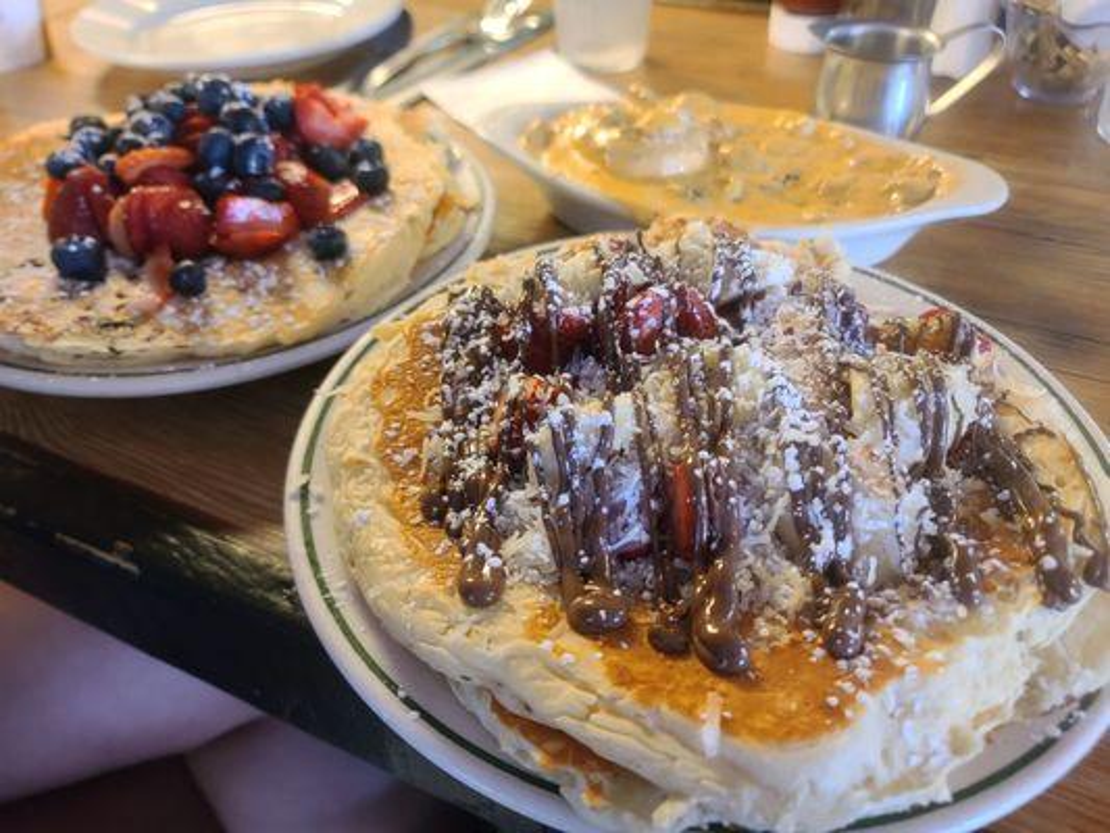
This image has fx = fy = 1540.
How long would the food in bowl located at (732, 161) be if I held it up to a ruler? Around 187 mm.
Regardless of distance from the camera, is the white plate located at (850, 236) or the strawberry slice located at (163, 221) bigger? The white plate.
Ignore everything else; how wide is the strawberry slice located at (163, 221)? Around 24 mm.
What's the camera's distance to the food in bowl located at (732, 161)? Around 679 mm.
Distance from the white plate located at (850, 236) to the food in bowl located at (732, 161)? Around 98 mm.
